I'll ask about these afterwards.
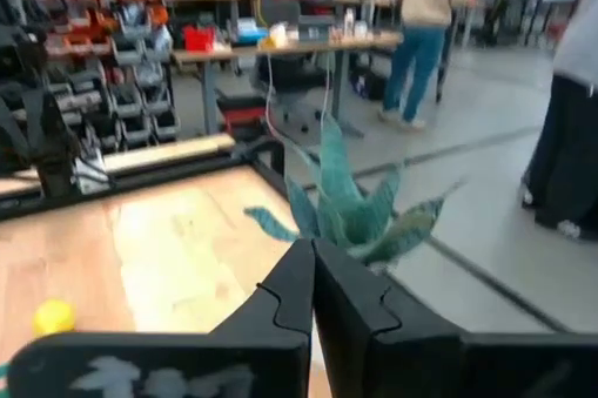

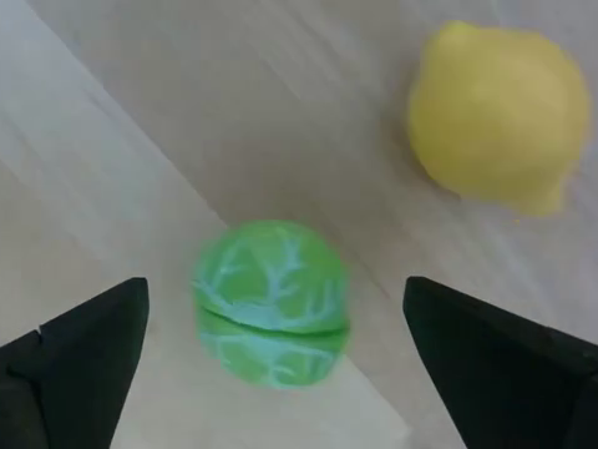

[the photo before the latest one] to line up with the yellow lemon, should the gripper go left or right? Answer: left
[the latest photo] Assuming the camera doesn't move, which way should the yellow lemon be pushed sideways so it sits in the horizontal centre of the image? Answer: left
